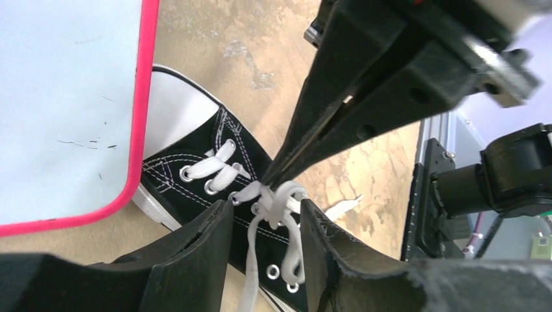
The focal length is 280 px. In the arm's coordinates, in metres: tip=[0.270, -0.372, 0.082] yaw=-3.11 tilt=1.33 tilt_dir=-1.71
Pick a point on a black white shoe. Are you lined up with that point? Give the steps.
Black white shoe: pixel (207, 160)
Where the gripper would land if it went straight down: (215, 228)
Offset right in the image ≈ -0.025 m
Offset up in the image ≈ 0.029 m
Image right, in the arm's axes = (cos(yaw), sin(yaw)) = (cos(-3.11), sin(-3.11)) = (-1.000, -0.032)
Image up, in the arm's axes = (-sin(yaw), cos(yaw)) = (0.032, -1.000)
Move = offset right × image right + offset up × image up = -0.025 × (-1.000, -0.032) + 0.029 × (0.032, -1.000) = (0.026, -0.028) m
Target = tip + move = (0.270, -0.372) + (0.026, -0.028) = (0.296, -0.400) m
Distance to move = √(0.026² + (-0.028)²) = 0.038 m
Lined up (within 0.02 m)? 0.038 ≥ 0.02, so no
